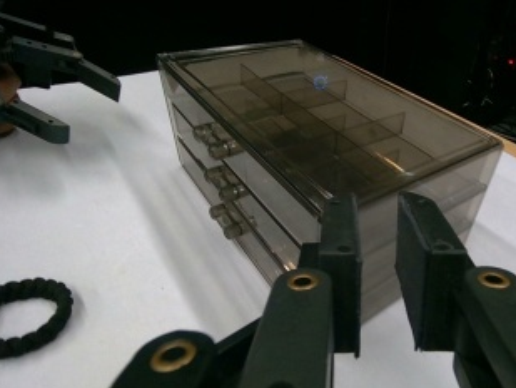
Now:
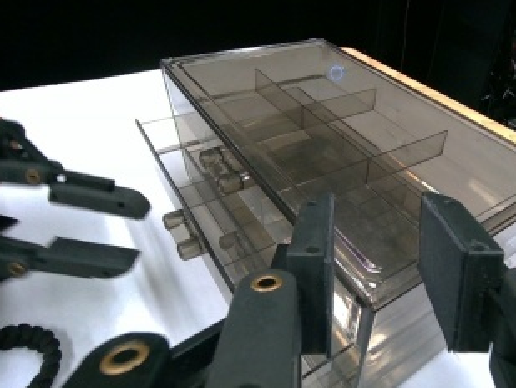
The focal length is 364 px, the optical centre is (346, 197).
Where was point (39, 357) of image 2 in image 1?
[53, 304]
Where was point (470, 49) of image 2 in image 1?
[448, 59]
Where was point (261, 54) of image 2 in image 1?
[245, 51]
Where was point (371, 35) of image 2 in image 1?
[353, 46]
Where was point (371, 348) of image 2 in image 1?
hidden
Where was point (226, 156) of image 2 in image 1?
[215, 131]
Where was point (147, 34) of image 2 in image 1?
[136, 43]
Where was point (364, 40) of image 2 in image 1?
[347, 51]
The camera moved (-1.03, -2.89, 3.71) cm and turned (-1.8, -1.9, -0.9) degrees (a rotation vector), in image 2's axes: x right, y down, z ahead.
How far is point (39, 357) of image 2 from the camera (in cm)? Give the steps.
In image 1: (53, 304)
Lens distortion: small
Without the rotation = (53, 304) rotated by (1.8, 1.9, 0.9) degrees = (73, 285)
Parallax in y = 285 − 357 = -72 px
Pixels from centre = 285 − 197 = 88 px
Depth = (focal length × move down − pixels from centre × move ahead) ÷ parallax = (364 × (-2.89) − 88 × 3.71) ÷ (-72) = (-1051.96 − 326.48) ÷ (-72) = -1378.44 ÷ (-72) = 19.1 cm
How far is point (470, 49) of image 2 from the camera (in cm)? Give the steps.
In image 1: (448, 59)
Lens distortion: small
Without the rotation = (448, 59) rotated by (1.8, 1.9, 0.9) degrees = (465, 46)
Parallax in x = 465 − 470 = -5 px, too small to triangulate
Depth ≈ 174.5 cm
